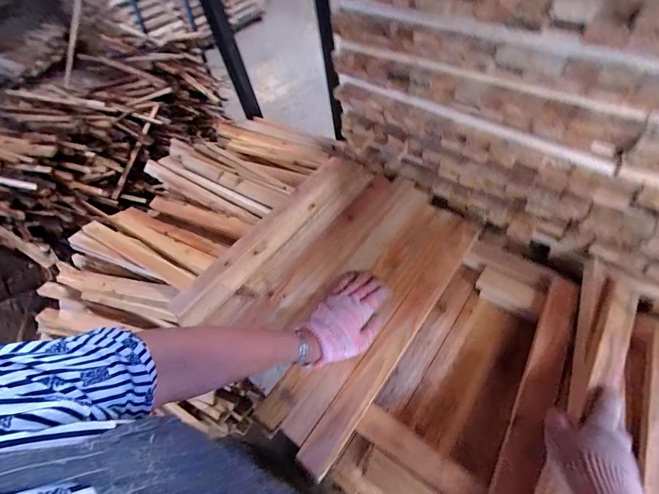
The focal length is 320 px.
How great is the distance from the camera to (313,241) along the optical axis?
25.43 inches

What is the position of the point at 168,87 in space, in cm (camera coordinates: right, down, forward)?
(-101.8, -100.7, 201.0)

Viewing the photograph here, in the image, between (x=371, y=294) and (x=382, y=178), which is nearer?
(x=371, y=294)

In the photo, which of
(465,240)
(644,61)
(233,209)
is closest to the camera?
(644,61)

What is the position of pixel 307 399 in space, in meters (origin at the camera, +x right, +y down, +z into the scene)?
(-0.033, 0.224, 0.466)

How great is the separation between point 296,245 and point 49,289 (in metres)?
1.000

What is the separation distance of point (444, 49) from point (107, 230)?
1031 mm

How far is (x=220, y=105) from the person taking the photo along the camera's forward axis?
232.6 centimetres

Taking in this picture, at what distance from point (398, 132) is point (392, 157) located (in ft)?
0.211

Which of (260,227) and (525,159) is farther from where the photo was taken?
(260,227)

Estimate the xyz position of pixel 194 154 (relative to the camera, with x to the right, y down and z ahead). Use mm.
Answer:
(-472, -324, 1118)

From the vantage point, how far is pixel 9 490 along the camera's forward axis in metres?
0.146

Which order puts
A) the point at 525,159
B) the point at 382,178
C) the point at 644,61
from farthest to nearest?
the point at 382,178
the point at 525,159
the point at 644,61

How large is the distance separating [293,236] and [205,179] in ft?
1.840

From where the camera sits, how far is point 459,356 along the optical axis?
55.3 cm

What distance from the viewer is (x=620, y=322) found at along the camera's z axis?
485 millimetres

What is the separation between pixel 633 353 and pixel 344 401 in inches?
17.18

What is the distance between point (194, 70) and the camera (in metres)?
2.184

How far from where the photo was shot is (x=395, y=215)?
0.658 m

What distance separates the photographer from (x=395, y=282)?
1.841 feet

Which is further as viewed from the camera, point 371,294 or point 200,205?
point 200,205

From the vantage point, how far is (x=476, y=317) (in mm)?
594

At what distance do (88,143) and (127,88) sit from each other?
0.631m
